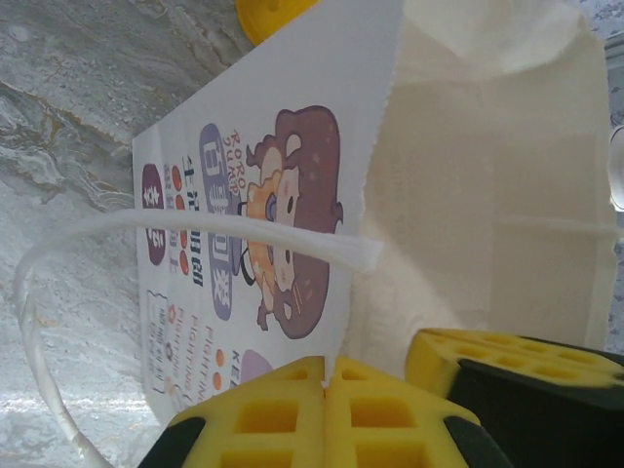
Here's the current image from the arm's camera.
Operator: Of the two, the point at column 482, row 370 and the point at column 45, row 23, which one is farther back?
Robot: point at column 45, row 23
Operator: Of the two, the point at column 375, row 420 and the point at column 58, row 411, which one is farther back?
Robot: point at column 58, row 411
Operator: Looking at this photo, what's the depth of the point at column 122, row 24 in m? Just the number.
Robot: 0.291
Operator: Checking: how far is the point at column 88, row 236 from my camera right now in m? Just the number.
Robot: 0.281
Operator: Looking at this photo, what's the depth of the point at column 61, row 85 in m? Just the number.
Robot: 0.273
